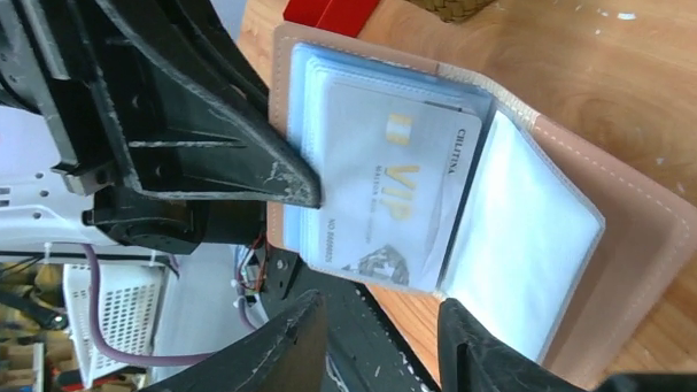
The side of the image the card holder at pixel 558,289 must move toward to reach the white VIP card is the left.
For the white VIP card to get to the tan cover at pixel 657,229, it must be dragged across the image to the right.
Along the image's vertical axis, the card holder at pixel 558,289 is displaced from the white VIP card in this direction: down.
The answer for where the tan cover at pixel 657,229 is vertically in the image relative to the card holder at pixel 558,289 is up.
